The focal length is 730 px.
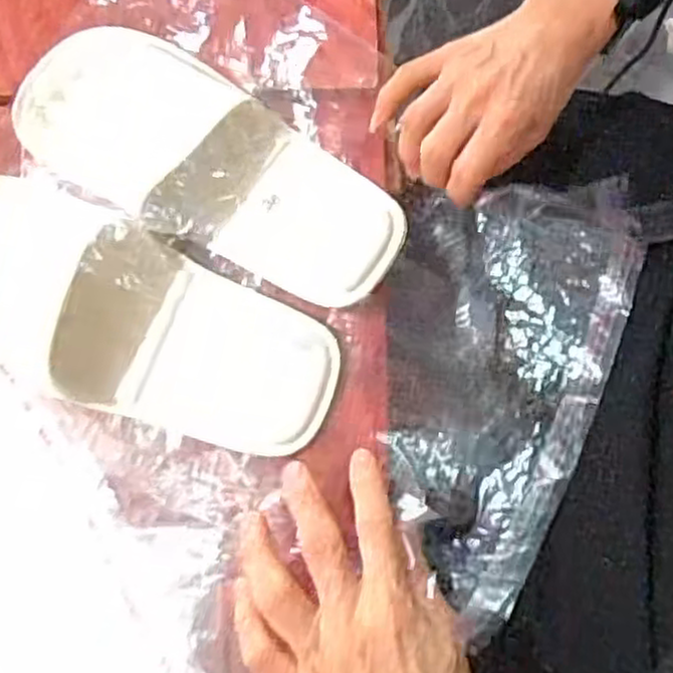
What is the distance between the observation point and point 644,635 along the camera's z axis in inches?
16.48

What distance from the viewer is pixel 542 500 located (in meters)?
0.401

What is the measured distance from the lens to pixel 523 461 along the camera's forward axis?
1.356 ft

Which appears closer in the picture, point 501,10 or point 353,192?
point 353,192

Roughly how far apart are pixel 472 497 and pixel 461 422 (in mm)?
41

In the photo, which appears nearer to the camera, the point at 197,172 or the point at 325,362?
the point at 197,172

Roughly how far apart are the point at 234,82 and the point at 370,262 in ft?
0.447

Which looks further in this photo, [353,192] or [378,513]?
[353,192]

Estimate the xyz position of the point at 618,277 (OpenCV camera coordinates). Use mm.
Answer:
(160, -33, 401)

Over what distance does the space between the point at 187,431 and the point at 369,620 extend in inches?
5.52

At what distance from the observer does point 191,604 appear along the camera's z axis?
0.388 metres

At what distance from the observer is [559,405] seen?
1.385 ft

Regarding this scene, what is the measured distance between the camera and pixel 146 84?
42.2 centimetres

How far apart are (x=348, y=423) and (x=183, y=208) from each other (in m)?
0.148

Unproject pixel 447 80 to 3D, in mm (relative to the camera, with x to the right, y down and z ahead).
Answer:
(60, -138, 375)

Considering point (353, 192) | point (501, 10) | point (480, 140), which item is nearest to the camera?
point (480, 140)

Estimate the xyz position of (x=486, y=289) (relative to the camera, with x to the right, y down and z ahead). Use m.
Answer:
(0.092, -0.029, 0.438)

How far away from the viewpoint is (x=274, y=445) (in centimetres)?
42.4

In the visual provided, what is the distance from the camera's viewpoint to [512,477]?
41.0 cm

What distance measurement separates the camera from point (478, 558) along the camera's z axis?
1.276ft

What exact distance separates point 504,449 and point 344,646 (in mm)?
131

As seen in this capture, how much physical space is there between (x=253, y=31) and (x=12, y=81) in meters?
0.147

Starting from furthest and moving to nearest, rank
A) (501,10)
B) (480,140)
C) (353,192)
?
1. (501,10)
2. (353,192)
3. (480,140)
